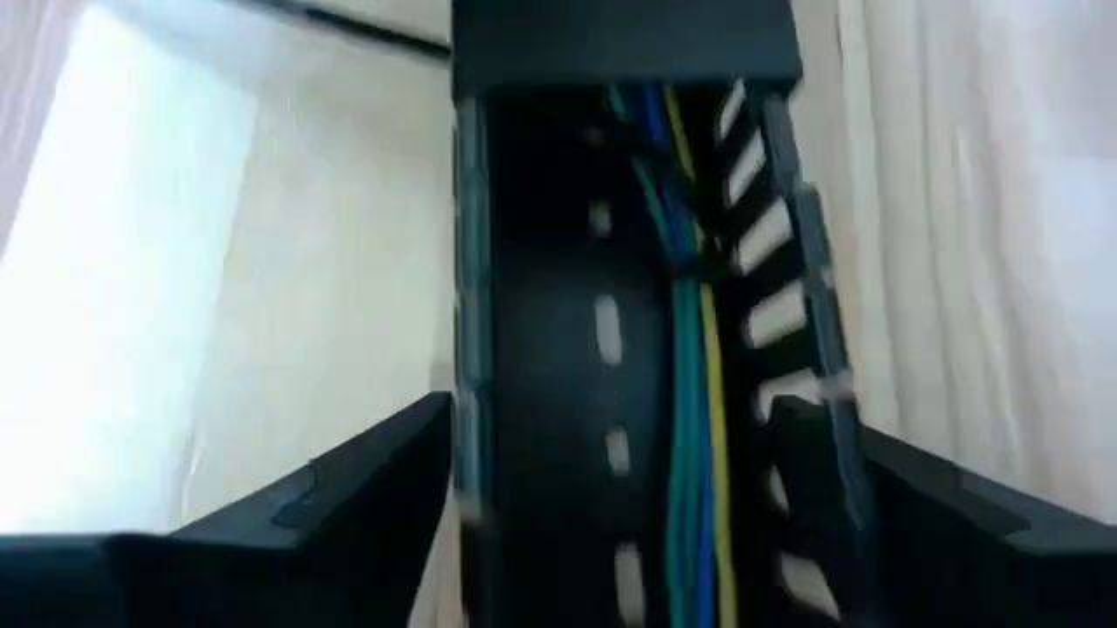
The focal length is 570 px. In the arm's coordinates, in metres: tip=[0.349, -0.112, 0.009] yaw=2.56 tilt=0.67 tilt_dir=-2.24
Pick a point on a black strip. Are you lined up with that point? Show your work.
Black strip: at (431, 49)
Going straight down, the gripper lands at: (610, 423)
Offset right in the image ≈ -0.042 m
Offset up in the image ≈ 0.091 m
Image right, in the arm's axes = (cos(yaw), sin(yaw)) = (cos(2.56), sin(2.56)) = (-0.836, 0.549)
Image up, in the arm's axes = (-sin(yaw), cos(yaw)) = (-0.549, -0.836)
Move = offset right × image right + offset up × image up = -0.042 × (-0.836, 0.549) + 0.091 × (-0.549, -0.836) = (-0.015, -0.099) m
New position = tip + move = (0.349, -0.112) + (-0.015, -0.099) = (0.334, -0.211) m
Distance to move = √((-0.015)² + (-0.099)²) = 0.100 m
Lined up (within 0.02 m)? 0.100 ≥ 0.02, so no
